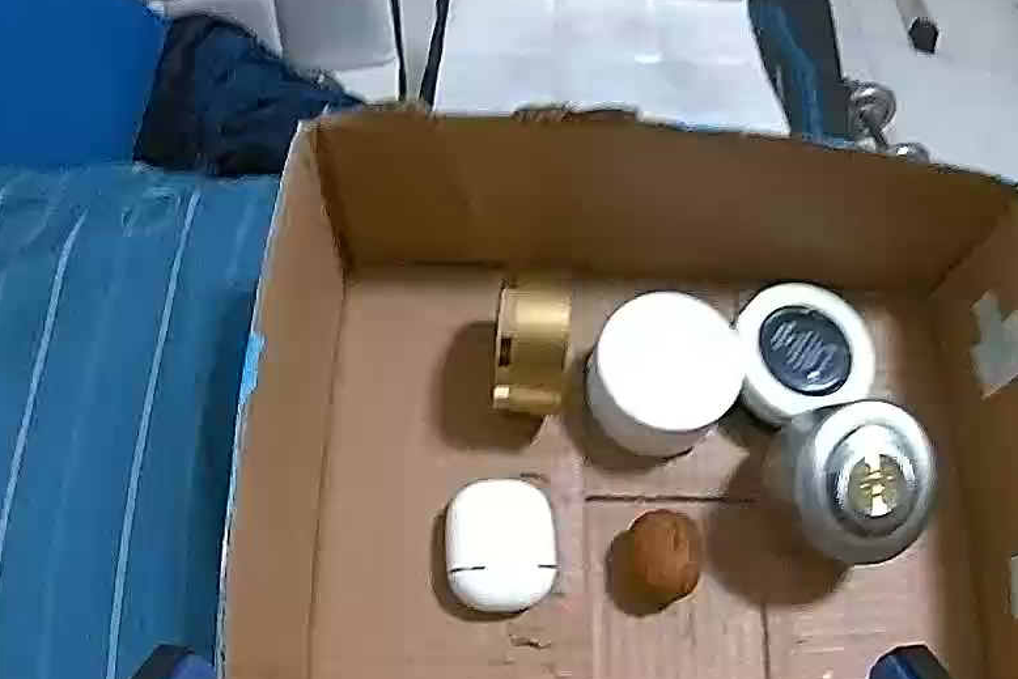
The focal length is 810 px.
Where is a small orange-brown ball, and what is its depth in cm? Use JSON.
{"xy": [664, 550], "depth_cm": 34.0}
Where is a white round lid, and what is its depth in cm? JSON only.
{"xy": [664, 348], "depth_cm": 36.2}
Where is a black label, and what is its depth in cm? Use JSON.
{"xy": [802, 348], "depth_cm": 37.8}
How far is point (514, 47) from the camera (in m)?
0.916
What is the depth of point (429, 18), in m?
0.954
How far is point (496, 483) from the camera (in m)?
0.350
